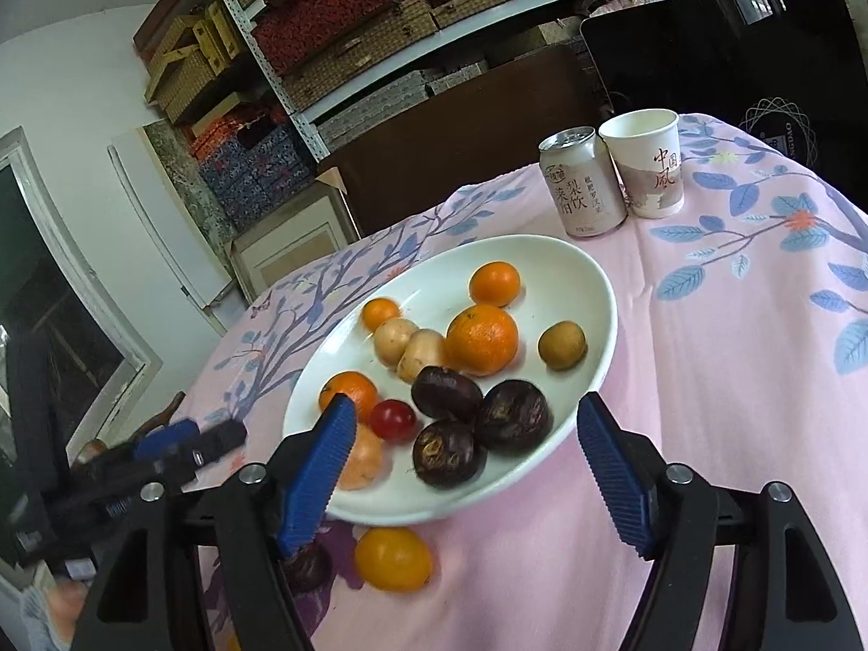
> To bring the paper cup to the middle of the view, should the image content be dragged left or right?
Left.
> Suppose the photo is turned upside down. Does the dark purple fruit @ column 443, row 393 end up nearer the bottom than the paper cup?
No.
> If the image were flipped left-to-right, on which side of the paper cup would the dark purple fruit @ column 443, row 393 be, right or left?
Right.
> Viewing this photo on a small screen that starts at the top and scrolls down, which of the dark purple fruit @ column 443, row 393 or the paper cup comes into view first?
The paper cup.
